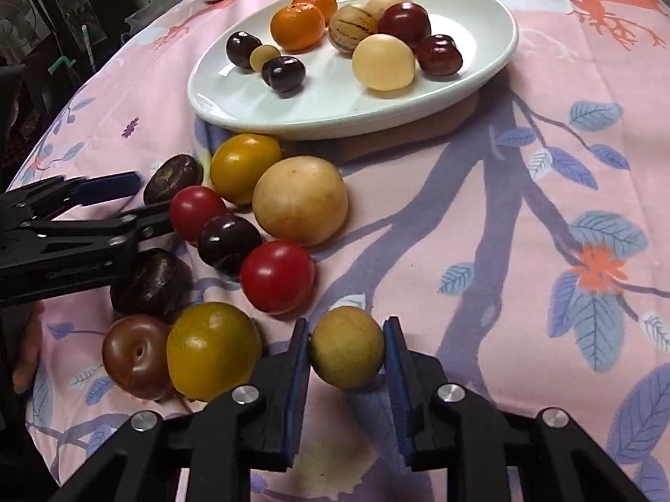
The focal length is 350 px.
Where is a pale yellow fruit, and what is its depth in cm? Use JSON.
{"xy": [300, 199], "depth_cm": 14.8}
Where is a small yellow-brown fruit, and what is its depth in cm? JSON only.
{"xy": [347, 348], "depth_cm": 10.5}
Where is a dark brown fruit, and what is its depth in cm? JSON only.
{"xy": [173, 177], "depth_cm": 19.2}
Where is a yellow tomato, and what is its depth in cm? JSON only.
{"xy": [245, 166], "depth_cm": 16.9}
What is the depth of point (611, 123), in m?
0.16
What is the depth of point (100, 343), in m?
0.16
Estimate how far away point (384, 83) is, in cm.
19.6
